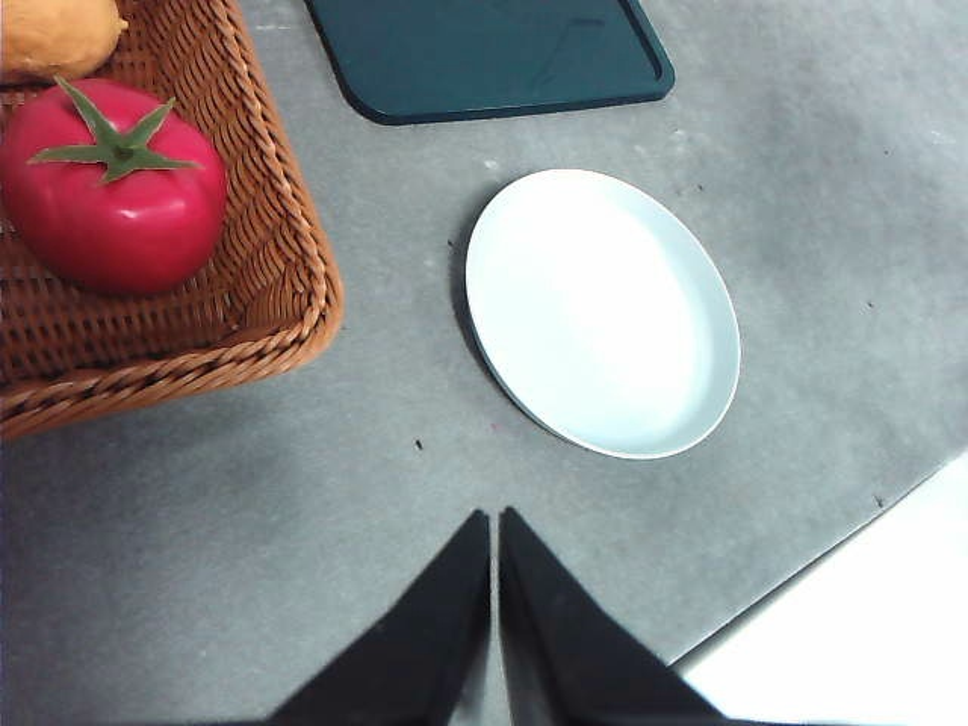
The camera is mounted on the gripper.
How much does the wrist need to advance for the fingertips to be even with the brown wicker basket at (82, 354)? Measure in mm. About 169 millimetres, forward only.
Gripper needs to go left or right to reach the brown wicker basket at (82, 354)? Left, no doubt.
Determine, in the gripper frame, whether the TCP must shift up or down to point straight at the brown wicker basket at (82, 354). The gripper should go down.
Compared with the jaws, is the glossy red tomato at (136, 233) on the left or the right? Easy: left.
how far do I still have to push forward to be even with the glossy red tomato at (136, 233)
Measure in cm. Estimated 14.7 centimetres.
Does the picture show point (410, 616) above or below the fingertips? Point (410, 616) appears below the fingertips in the picture.
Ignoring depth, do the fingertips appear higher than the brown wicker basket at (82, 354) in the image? No.
